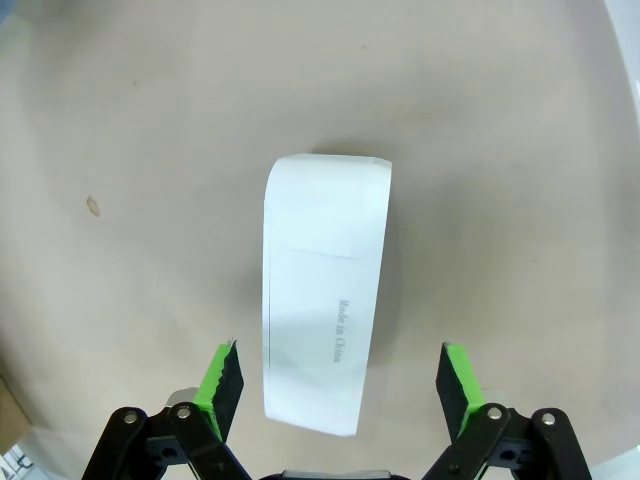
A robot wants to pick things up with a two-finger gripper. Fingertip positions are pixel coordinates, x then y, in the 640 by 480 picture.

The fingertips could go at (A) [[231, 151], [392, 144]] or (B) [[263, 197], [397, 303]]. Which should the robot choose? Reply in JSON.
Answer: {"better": "B", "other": "off_balance"}

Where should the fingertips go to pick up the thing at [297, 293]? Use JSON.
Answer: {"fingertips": [[250, 285], [410, 295]]}

